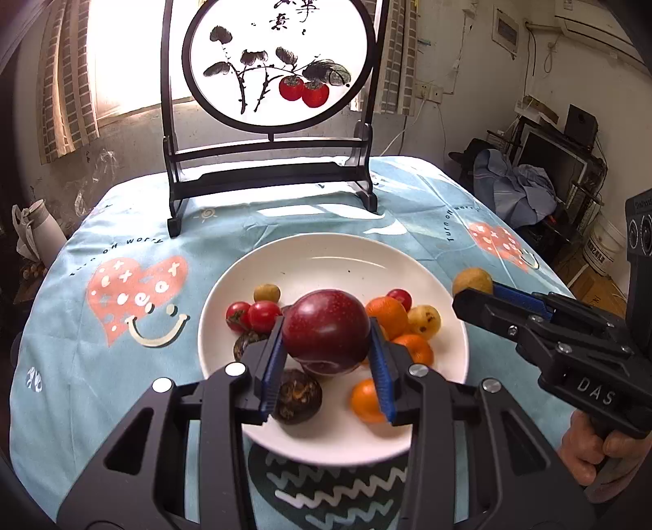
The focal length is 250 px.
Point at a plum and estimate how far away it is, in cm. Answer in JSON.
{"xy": [326, 332], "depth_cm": 9.0}
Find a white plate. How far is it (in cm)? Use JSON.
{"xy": [310, 255], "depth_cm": 30.5}
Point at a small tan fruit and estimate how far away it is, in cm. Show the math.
Position in the image: (267, 292)
Edge pixels: (253, 292), (280, 294)
Apparent span = sqrt((280 - 253)^2 + (294 - 292)^2) = 27 px
Actual span ≈ 2.7 cm
Depth = focal length * actual span / apparent span = 250 * 2.7 / 27 = 25.0 cm
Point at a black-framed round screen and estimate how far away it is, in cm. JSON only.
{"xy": [277, 61], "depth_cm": 29.0}
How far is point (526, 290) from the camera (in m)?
0.298
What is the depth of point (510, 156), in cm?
114.6
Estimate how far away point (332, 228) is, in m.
0.384
